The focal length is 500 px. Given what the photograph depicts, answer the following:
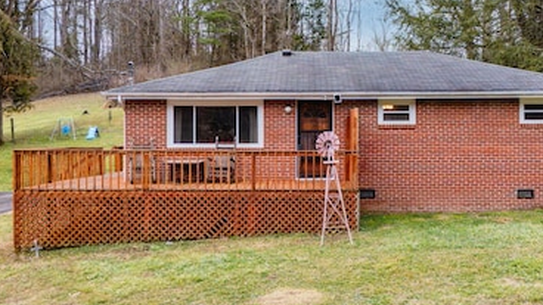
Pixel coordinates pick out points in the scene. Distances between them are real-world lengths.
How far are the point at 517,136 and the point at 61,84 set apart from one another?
1370 inches

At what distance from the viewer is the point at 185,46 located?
1337 inches

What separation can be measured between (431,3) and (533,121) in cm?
1283

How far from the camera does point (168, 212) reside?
9440 mm

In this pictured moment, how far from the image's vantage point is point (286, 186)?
9575mm

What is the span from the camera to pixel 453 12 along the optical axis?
21.7 meters

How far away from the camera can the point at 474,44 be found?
21.4 metres

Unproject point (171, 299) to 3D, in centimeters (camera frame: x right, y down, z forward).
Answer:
(-122, 183, 631)

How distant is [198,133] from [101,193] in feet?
8.65

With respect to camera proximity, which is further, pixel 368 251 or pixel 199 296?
pixel 368 251

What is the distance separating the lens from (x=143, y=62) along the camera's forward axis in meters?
35.4

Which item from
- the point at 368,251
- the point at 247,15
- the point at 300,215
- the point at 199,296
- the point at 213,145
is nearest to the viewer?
the point at 199,296

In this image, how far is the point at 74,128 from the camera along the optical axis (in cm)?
2463

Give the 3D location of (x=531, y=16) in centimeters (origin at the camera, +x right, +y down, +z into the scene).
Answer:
(1138, -593, 2070)

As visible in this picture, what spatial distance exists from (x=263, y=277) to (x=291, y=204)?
8.76 feet

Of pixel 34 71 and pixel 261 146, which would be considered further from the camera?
pixel 34 71

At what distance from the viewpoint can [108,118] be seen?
28140mm

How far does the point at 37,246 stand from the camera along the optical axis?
360 inches

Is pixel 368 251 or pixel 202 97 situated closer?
pixel 368 251

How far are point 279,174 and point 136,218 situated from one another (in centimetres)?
320

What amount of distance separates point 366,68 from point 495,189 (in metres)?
4.41

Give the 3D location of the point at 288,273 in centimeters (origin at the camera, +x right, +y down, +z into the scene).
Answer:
(25, 171, 704)

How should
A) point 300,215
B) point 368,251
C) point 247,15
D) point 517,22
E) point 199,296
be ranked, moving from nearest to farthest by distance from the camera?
1. point 199,296
2. point 368,251
3. point 300,215
4. point 517,22
5. point 247,15
